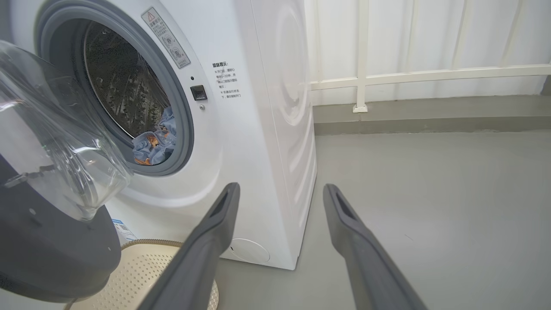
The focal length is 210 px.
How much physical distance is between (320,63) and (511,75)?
2.458 ft

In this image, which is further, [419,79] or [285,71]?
[419,79]

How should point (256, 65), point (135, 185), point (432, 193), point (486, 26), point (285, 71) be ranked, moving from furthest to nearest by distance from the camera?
1. point (486, 26)
2. point (432, 193)
3. point (135, 185)
4. point (285, 71)
5. point (256, 65)

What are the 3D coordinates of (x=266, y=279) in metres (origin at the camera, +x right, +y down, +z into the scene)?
(-0.022, 0.282, 0.470)

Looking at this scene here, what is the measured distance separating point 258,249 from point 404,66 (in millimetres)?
963

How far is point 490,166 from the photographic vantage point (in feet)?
2.036

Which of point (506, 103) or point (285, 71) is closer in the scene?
point (285, 71)

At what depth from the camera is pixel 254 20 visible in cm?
26.4

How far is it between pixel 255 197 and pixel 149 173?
9.95 inches

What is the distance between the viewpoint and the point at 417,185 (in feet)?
2.039

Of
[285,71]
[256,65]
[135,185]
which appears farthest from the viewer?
[135,185]

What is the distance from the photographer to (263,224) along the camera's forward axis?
399 millimetres

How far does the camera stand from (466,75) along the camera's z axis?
841 mm

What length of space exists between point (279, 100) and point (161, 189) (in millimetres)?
329

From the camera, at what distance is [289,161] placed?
1.318 ft

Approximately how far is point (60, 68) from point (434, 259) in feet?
2.703

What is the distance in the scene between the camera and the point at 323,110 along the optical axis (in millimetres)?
1027

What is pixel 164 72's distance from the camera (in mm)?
306

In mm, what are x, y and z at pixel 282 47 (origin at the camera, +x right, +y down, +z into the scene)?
(11, -179, 361)

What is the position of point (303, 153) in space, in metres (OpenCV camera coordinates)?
(0.067, 0.002, 0.512)

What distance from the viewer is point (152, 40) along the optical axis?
0.950 feet

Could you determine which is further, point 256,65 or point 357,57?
point 357,57

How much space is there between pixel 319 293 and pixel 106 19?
22.92 inches
